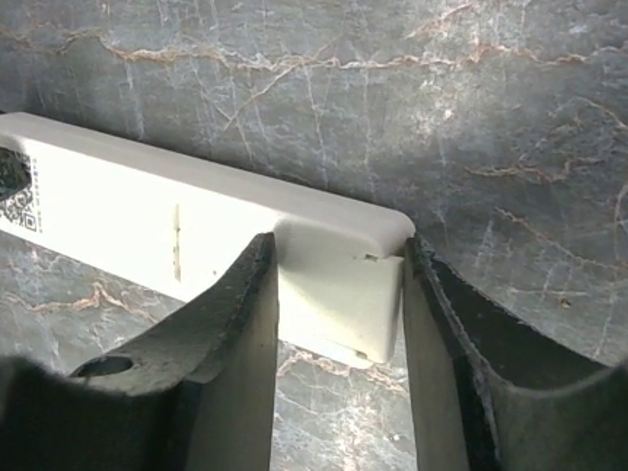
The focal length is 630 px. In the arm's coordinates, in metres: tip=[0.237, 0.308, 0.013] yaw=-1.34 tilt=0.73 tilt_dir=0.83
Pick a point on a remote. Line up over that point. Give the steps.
Remote: pixel (128, 209)
Going straight down, the gripper lands at: (344, 244)
Gap right in the image: about -0.064 m
Gap up in the image: about 0.000 m
Image right, in the arm's axes = (cos(yaw), sin(yaw)) = (cos(-1.34), sin(-1.34)) = (0.229, -0.973)
Image up, in the arm's axes = (-sin(yaw), cos(yaw)) = (0.973, 0.229)
Move = gap right * image right + gap up * image up = -0.064 * (0.229, -0.973) + 0.000 * (0.973, 0.229) = (-0.015, 0.062) m
Goal = tip + move = (0.237, 0.308) + (-0.015, 0.062) = (0.222, 0.370) m
Length of the move = sqrt((-0.015)^2 + 0.062^2) = 0.064 m
Already lined up (within 0.02 m)? 0.064 >= 0.02, so no
